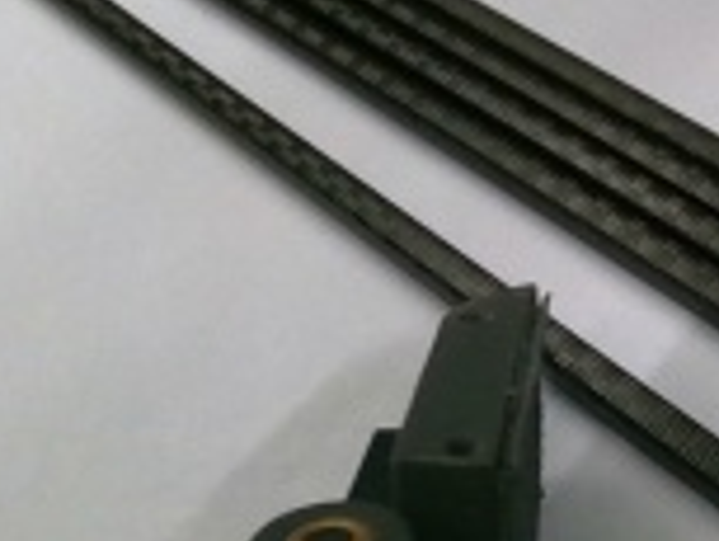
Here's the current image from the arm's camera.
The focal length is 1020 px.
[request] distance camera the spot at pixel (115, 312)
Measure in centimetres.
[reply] 12.6 centimetres, roughly.
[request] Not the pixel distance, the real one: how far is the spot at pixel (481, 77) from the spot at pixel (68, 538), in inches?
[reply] ~2.9 inches
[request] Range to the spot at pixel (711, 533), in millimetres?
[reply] It's about 104 millimetres away.
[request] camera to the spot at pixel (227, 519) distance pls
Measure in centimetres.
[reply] Maybe 11.2 centimetres.
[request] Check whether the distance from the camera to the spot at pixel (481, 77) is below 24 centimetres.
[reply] yes
